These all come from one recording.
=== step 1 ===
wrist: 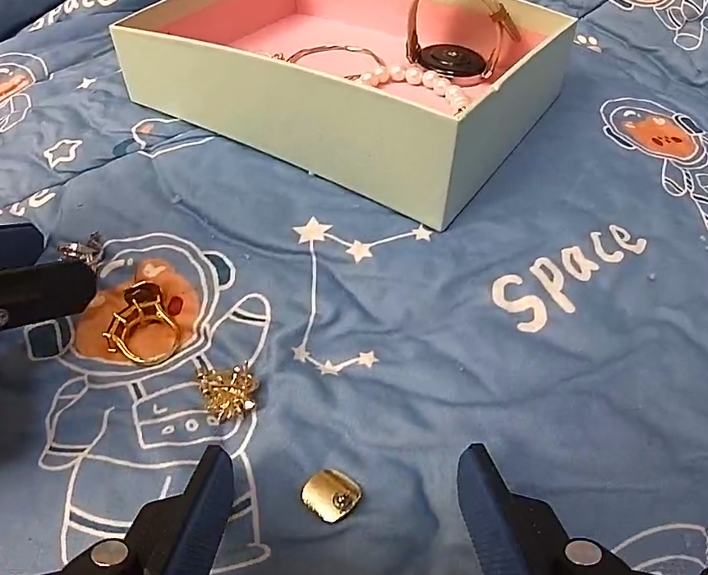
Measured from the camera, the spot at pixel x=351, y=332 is 15.7 cm away.
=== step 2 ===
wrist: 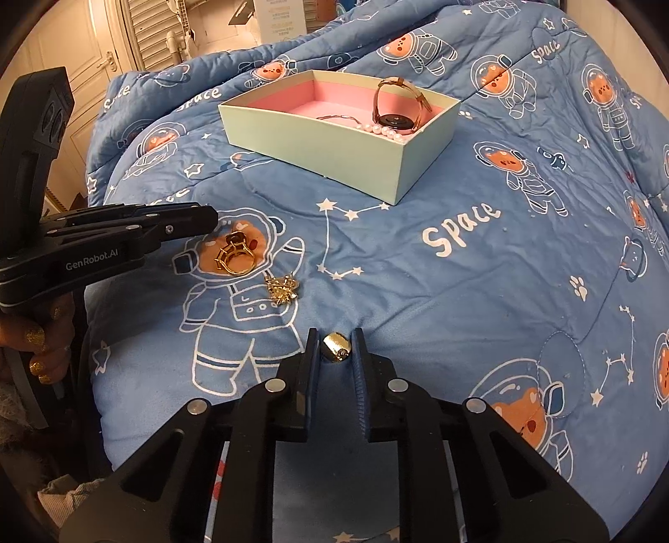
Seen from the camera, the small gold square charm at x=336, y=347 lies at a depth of 11.3 cm.
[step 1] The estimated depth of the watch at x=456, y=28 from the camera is 26.9 cm.
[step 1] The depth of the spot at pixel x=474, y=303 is 16.3 cm.
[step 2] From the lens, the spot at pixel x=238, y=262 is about 14.8 cm away.
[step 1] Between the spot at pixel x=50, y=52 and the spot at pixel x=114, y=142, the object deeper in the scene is the spot at pixel x=50, y=52.
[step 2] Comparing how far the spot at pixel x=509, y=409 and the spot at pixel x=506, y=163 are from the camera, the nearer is the spot at pixel x=509, y=409.
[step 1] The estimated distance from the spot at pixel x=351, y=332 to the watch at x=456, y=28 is 21.2 cm.
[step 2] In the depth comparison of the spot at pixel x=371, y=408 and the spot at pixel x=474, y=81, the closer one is the spot at pixel x=371, y=408.
